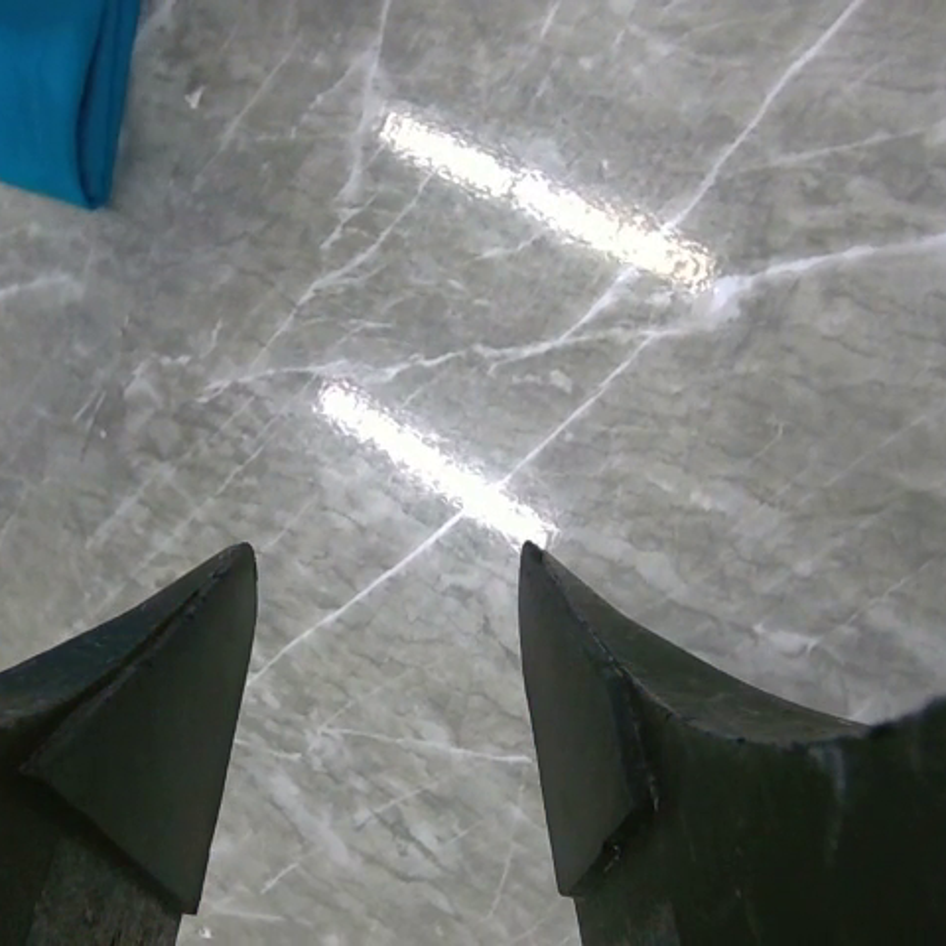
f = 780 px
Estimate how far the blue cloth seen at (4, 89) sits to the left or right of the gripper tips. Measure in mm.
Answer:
181 mm to the left
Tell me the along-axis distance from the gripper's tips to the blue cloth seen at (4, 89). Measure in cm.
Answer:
27.1 cm
